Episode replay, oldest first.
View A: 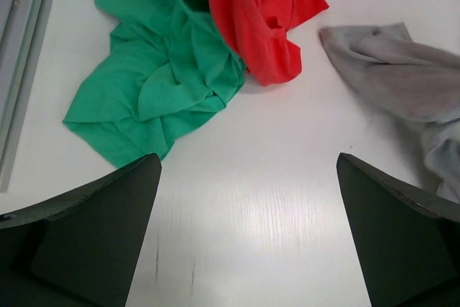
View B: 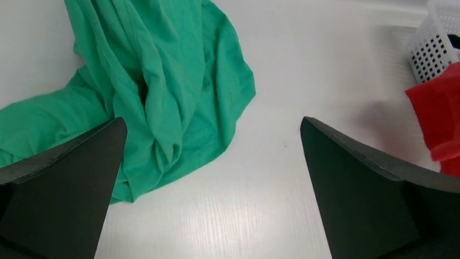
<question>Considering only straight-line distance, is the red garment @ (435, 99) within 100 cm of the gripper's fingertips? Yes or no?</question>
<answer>yes</answer>
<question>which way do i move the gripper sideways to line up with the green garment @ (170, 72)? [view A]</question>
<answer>left</answer>
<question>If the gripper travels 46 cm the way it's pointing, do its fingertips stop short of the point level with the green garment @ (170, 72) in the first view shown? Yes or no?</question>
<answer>no</answer>
